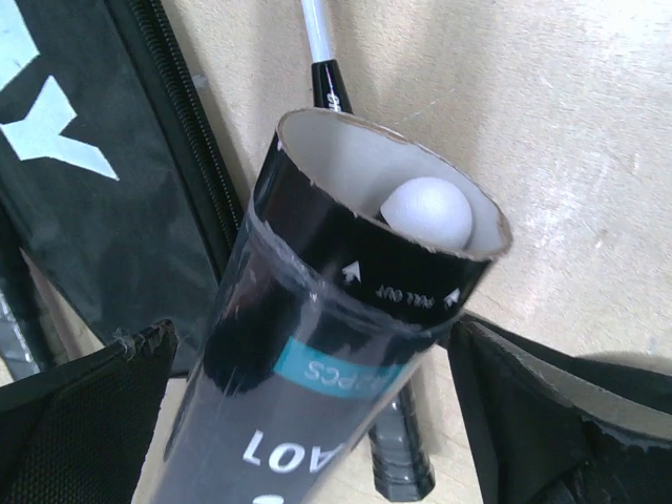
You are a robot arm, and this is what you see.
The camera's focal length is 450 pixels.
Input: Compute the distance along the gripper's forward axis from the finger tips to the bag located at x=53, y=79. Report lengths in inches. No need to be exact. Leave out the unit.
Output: 3
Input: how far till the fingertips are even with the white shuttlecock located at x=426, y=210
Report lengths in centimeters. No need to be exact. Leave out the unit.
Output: 1
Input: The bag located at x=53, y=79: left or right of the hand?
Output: left
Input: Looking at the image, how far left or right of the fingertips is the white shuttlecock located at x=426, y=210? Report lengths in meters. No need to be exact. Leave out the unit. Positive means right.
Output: 0.03
